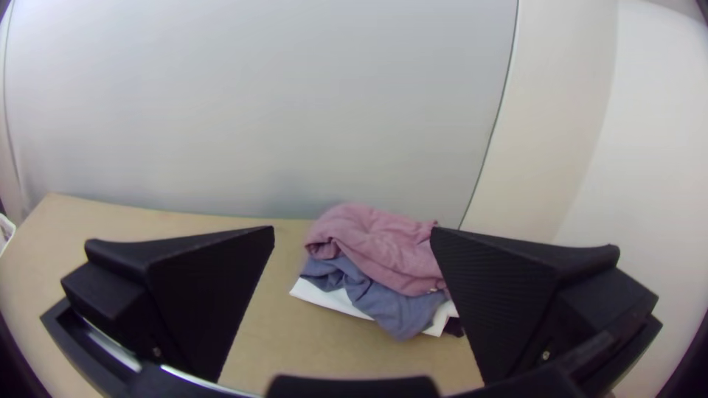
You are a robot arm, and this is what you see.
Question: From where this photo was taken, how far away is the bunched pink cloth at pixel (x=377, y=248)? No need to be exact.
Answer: 34 centimetres

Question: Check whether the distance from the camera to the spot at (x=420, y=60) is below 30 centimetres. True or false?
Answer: False

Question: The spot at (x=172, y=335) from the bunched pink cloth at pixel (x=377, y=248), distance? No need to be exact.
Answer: 32 centimetres

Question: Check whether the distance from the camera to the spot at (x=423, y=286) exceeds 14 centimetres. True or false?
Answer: True

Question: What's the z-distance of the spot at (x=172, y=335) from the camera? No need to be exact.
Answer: 4 centimetres

